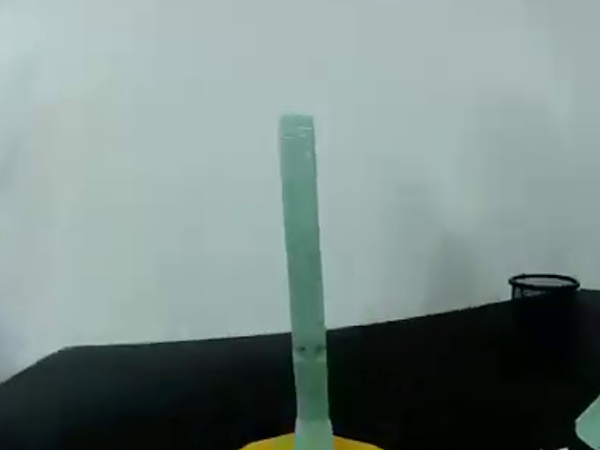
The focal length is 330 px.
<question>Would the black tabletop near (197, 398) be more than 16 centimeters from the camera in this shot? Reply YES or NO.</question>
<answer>YES.</answer>
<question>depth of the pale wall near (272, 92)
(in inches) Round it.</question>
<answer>21 inches.</answer>
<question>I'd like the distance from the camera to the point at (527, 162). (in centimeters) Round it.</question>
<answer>56 centimeters.</answer>
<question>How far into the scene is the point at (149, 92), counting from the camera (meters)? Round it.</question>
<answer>0.51 meters.</answer>
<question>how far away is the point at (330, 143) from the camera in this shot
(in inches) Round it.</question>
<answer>21 inches.</answer>
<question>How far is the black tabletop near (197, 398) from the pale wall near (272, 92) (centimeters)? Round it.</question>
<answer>47 centimeters.</answer>
